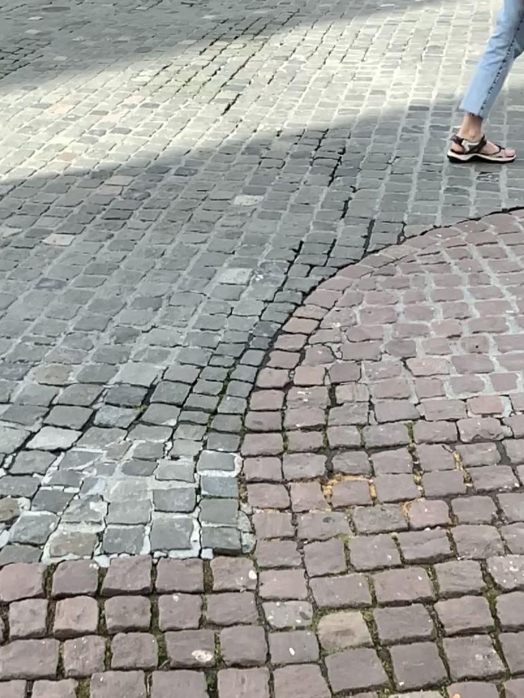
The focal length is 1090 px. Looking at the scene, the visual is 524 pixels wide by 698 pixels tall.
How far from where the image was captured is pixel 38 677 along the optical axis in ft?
6.46

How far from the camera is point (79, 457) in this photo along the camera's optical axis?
8.56 ft

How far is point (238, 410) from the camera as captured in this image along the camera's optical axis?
9.21ft

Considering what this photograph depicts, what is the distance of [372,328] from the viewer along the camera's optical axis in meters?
3.19

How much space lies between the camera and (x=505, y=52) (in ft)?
14.2

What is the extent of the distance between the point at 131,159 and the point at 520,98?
184cm

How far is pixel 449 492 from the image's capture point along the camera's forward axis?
245 centimetres

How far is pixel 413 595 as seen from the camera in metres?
2.15

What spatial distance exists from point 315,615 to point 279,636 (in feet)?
0.30

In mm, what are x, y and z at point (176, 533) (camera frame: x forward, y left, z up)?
(2330, 183, -399)

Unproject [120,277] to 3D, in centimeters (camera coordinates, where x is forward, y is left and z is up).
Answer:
(354, 46, 23)

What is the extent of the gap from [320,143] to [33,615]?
2.96 metres

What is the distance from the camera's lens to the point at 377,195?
13.6 ft

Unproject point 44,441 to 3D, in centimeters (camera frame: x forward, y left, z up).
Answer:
(267, 54, -23)

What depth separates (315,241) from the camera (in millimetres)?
3789
